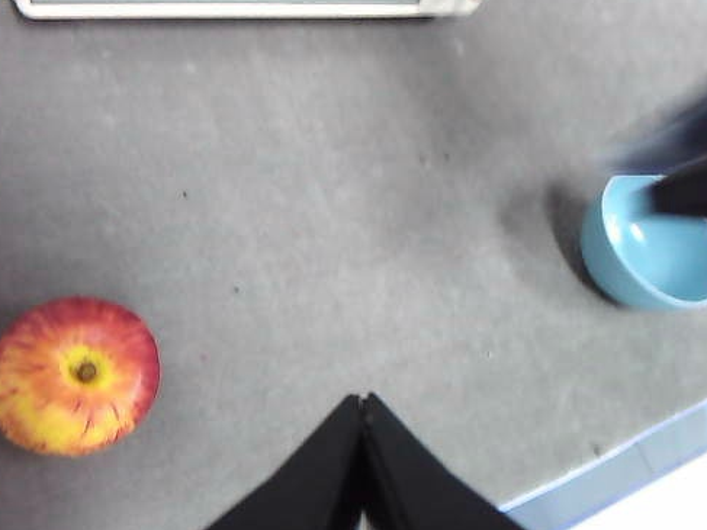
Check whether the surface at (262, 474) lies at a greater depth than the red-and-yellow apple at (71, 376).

Yes.

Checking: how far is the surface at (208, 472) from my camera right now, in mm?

357 millimetres.

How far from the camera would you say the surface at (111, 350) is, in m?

0.301 metres.

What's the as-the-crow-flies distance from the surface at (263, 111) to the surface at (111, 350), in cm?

23.5 centimetres.

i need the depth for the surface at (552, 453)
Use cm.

44.7 centimetres.

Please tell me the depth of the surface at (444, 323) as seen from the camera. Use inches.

18.1 inches.

